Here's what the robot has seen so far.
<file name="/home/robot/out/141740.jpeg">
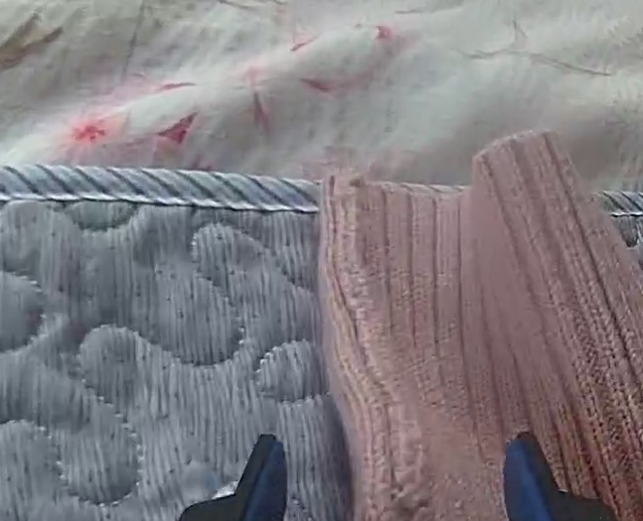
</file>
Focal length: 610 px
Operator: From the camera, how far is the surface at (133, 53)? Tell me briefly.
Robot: I'd say 0.176 m.
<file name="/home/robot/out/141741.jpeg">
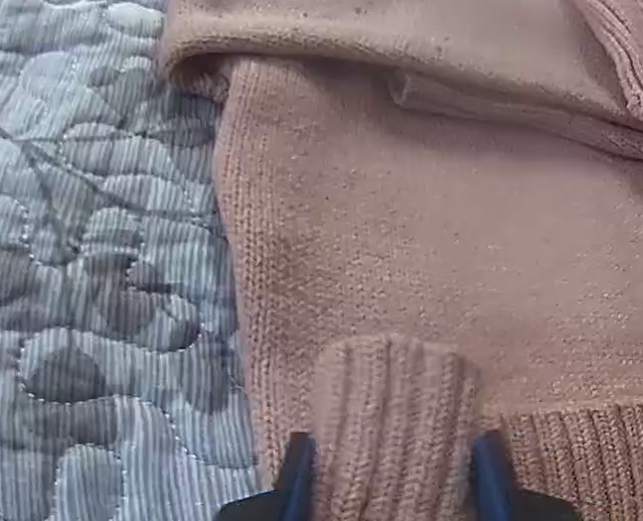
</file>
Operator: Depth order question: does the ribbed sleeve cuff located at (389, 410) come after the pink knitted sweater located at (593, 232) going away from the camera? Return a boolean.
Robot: False
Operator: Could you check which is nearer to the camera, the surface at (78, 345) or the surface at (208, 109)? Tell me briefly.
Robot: The surface at (78, 345) is closer.
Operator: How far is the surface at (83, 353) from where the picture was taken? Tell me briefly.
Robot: Looks like 0.143 m.
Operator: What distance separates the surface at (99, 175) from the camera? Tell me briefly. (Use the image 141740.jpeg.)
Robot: It's roughly 0.153 m from the lens.
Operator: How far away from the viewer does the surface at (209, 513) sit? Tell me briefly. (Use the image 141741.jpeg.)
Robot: Approximately 0.133 m.
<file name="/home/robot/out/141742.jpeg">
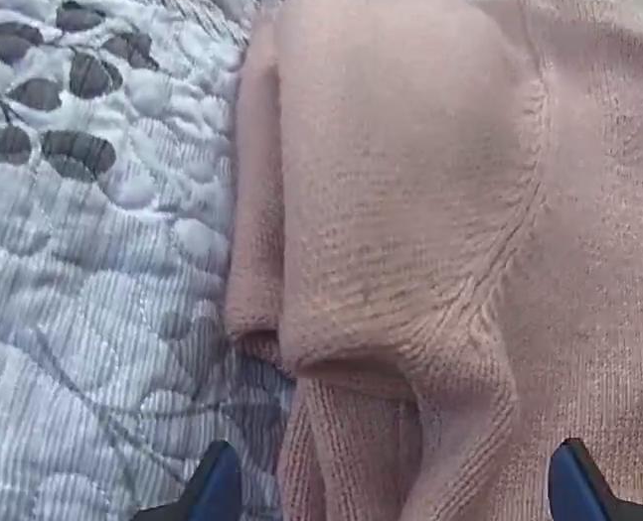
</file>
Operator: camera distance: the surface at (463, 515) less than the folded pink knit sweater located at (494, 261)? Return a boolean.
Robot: True
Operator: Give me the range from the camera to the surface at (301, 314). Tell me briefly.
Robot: 0.160 m or so.
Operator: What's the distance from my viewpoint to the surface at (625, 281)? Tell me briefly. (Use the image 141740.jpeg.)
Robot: Approximately 0.142 m.
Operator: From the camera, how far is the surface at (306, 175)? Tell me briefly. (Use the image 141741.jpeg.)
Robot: Roughly 0.175 m from the viewpoint.
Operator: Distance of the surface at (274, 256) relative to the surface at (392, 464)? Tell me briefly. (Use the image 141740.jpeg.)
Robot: The distance is about 0.067 m.
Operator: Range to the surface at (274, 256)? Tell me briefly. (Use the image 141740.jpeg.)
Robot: Roughly 0.160 m from the viewpoint.
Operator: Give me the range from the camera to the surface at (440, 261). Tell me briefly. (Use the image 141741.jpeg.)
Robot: It's 0.175 m away.
